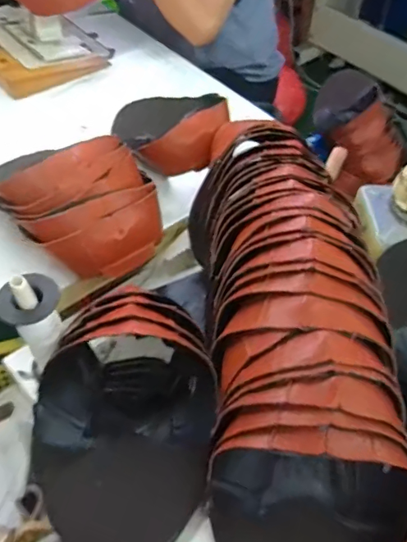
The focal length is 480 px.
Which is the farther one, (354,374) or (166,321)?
(166,321)

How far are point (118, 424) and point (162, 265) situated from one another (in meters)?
0.233

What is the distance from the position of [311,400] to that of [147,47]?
2.880 ft

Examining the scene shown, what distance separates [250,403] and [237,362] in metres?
0.043

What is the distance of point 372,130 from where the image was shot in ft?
3.957

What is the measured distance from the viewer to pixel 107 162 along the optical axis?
59.6cm

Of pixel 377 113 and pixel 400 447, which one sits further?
pixel 377 113

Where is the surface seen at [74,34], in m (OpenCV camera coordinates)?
(-0.259, -0.479, 0.976)

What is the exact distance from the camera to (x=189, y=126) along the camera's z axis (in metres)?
0.692

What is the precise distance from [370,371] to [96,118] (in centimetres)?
64.4

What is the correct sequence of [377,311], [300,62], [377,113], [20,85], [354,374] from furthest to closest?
[300,62] → [377,113] → [20,85] → [377,311] → [354,374]

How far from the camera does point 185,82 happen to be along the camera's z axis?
0.942 m

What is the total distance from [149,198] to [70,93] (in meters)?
0.394

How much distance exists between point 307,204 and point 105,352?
0.305m

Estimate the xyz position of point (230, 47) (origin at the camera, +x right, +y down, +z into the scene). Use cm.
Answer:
(6.2, -50.8, 107.5)

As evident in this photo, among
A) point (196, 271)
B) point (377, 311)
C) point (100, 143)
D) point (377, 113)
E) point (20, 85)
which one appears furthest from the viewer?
point (377, 113)

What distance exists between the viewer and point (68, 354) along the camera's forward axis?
1.744 feet

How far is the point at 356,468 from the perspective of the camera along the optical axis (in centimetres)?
47.1

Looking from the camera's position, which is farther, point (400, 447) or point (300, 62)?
point (300, 62)

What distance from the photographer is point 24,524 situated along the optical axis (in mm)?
723

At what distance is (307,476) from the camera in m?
0.477

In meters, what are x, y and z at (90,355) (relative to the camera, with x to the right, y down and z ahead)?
(-0.127, 0.096, 0.556)

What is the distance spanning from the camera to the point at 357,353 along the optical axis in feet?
1.409
